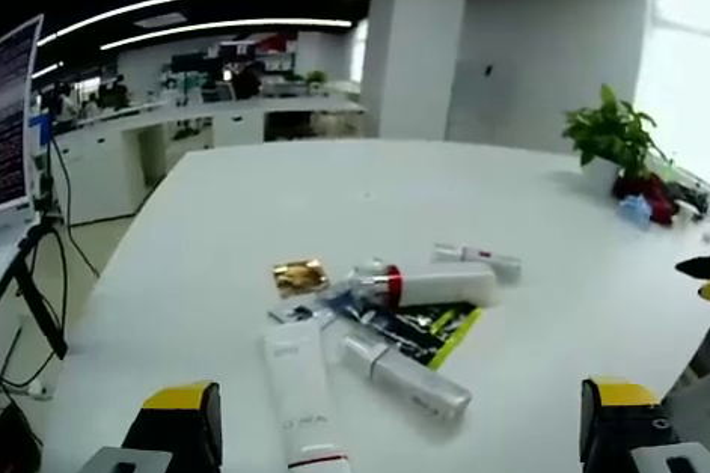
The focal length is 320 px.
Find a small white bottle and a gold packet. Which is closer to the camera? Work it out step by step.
Small white bottle: pixel (439, 396), depth ≈ 22.6 cm
Gold packet: pixel (297, 277), depth ≈ 38.4 cm
Comparison: 22.6 < 38.4
Closer: small white bottle
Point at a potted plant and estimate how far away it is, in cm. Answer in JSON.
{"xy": [609, 134], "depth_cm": 83.3}
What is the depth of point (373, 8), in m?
2.411
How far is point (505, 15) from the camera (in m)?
2.448
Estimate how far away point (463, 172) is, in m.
0.887
